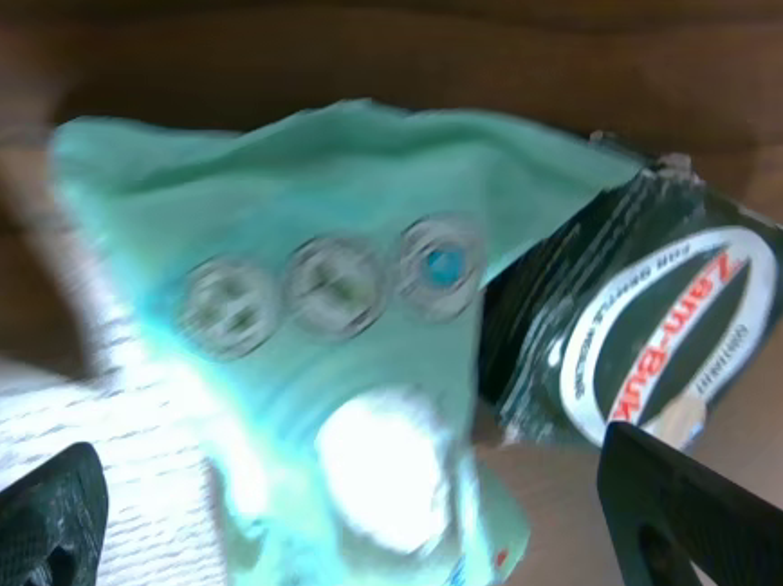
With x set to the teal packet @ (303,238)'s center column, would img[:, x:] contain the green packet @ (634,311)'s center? yes
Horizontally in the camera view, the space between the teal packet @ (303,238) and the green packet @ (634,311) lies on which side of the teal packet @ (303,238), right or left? right
